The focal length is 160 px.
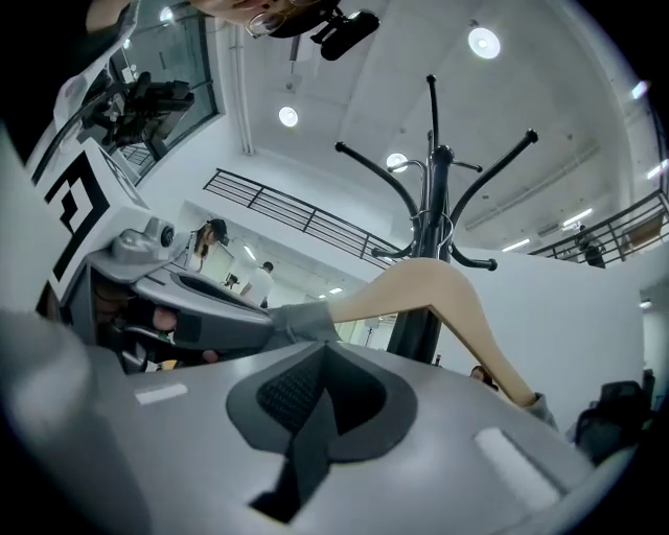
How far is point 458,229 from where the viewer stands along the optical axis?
465.2 centimetres

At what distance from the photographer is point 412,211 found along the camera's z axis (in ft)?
0.76

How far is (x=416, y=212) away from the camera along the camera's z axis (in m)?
0.23

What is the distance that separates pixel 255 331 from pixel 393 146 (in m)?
4.84

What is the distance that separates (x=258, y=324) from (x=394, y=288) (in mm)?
110

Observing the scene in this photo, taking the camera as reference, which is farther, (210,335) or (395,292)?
(395,292)

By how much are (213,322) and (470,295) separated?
0.617 ft

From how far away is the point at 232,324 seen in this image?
0.262 feet

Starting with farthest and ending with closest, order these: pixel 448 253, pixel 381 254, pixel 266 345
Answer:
pixel 381 254
pixel 448 253
pixel 266 345

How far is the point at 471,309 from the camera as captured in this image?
0.10m

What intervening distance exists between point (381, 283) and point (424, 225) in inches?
5.61

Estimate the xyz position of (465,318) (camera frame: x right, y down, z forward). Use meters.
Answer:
(0.108, 0.043, 0.102)

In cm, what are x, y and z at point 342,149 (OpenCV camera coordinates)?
(1.9, -22.4, 26.5)

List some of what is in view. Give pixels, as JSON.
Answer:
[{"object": "hanger", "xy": [439, 295]}]

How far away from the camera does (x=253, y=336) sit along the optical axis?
93 mm

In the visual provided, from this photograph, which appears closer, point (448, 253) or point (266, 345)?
point (266, 345)

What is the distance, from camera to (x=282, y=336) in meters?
0.11

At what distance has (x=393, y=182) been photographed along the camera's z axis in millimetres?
247
